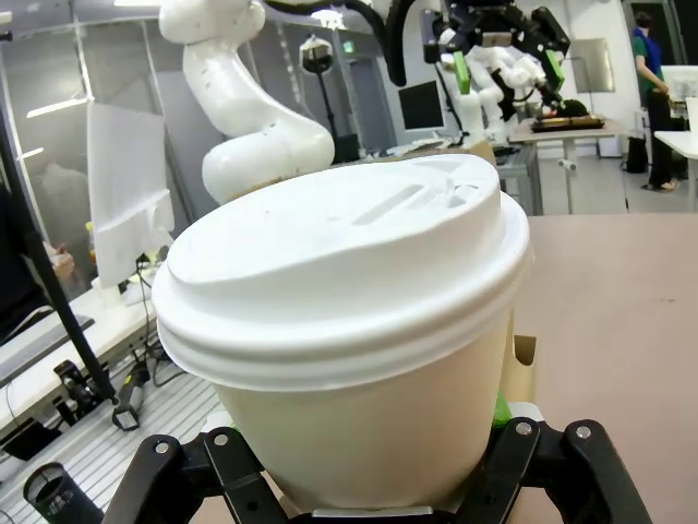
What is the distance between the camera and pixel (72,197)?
About 217.4 centimeters.

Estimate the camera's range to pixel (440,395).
About 7.3 centimeters.

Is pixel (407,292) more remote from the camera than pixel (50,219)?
No.

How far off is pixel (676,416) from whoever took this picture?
About 21.6 centimeters.

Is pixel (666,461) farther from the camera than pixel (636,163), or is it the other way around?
Pixel (636,163).

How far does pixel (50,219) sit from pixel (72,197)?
About 22.4 centimeters.

